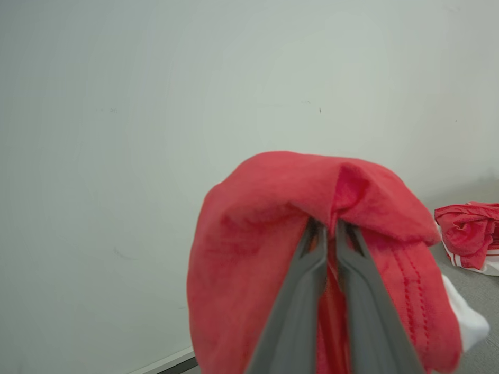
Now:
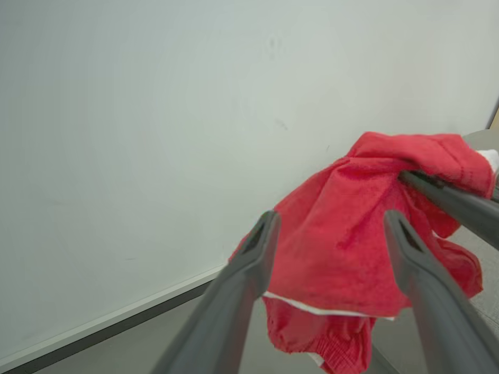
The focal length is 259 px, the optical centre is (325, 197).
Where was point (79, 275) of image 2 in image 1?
[136, 320]
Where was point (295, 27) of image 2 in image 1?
[339, 91]
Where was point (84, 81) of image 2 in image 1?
[161, 149]
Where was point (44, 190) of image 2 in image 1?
[117, 242]
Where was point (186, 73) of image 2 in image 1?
[244, 137]
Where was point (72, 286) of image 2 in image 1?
[128, 330]
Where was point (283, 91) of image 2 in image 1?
[327, 147]
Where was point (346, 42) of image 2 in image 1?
[384, 99]
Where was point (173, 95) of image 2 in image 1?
[232, 157]
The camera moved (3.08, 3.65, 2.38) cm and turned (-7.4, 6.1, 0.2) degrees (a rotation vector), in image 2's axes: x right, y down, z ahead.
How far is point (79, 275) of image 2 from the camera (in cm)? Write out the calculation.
In image 1: (136, 320)
Lens distortion: too large to triangulate
Depth ≈ 46.2 cm
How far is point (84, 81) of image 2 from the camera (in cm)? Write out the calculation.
In image 1: (161, 149)
Lens distortion: too large to triangulate
Depth ≈ 35.1 cm
